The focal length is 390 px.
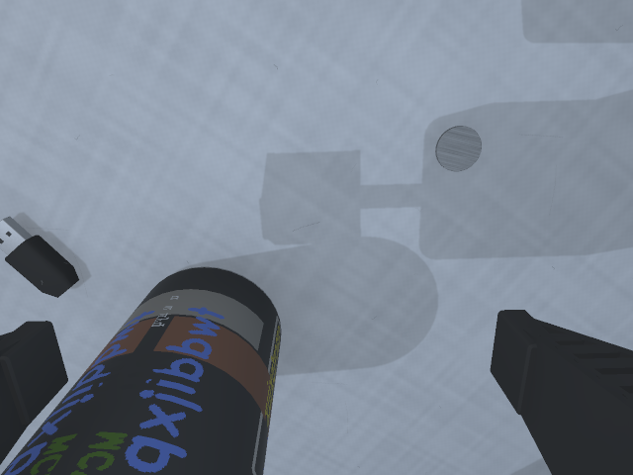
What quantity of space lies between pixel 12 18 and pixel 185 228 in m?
0.097

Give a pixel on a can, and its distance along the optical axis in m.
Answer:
(171, 388), 0.105 m

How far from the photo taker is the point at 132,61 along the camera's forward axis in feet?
0.485

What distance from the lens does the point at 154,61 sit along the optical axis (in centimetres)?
14.8

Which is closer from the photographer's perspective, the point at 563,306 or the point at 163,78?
the point at 163,78

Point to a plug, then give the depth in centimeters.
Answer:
[36, 259], 16.5 centimeters

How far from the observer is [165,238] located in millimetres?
173

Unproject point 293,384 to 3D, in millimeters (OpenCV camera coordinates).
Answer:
(-12, 76, 201)

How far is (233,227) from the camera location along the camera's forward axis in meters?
0.171

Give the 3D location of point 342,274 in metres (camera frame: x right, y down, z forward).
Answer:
(0.012, 0.017, 0.180)

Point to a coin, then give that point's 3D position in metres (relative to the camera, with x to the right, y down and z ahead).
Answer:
(458, 148), at (0.057, -0.036, 0.158)

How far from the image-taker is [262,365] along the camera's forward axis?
0.140 meters

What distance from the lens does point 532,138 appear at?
0.521 feet

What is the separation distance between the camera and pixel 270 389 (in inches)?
5.56

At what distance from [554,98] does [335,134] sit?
0.087 m

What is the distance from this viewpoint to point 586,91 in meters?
0.153

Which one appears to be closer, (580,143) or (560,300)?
(580,143)

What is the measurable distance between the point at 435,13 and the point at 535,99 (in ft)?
0.170

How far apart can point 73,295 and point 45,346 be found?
103mm
